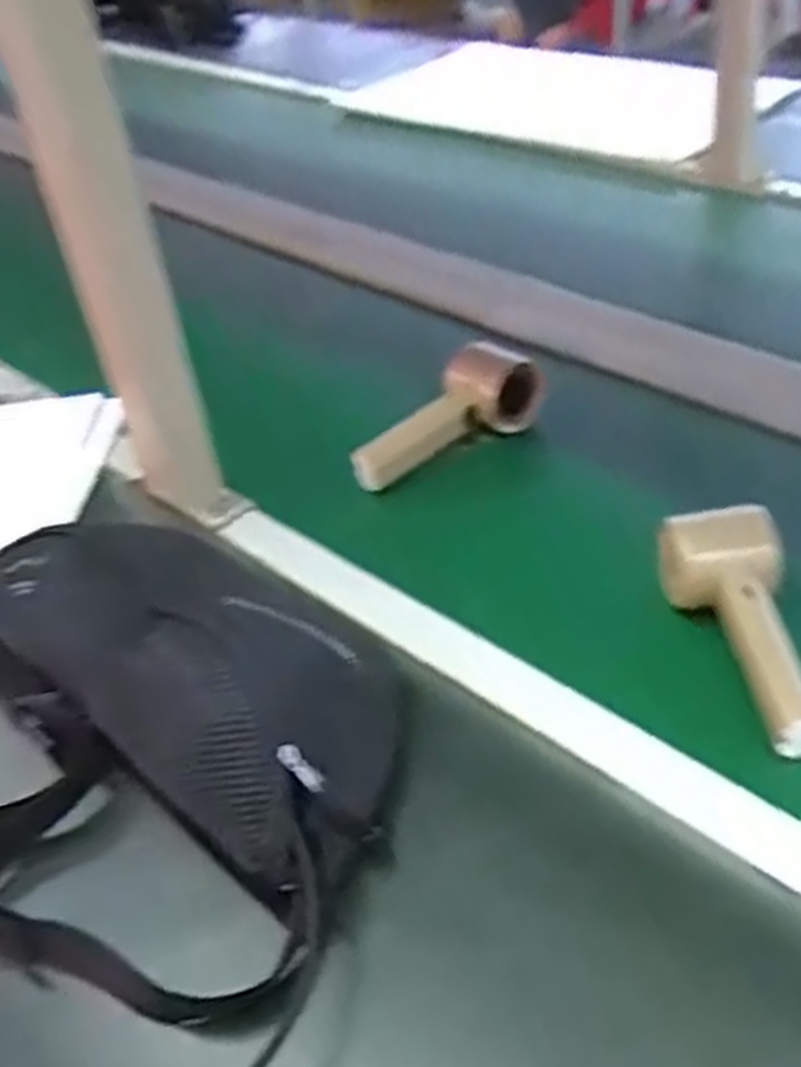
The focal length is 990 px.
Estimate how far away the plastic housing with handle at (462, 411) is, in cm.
74.8
